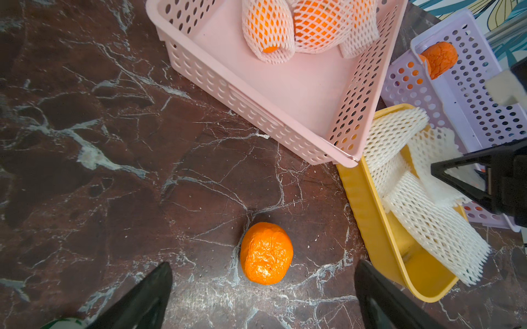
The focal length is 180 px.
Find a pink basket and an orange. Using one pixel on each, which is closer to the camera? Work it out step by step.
Pink basket: pixel (310, 98), depth ≈ 30.4 cm
Orange: pixel (266, 251), depth ≈ 20.1 cm
Comparison: 20.1 < 30.4
Closer: orange
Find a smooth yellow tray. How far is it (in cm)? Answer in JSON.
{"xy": [414, 274], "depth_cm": 27.9}
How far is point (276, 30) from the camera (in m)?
0.24
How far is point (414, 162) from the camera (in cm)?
28.1
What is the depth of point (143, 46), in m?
0.23
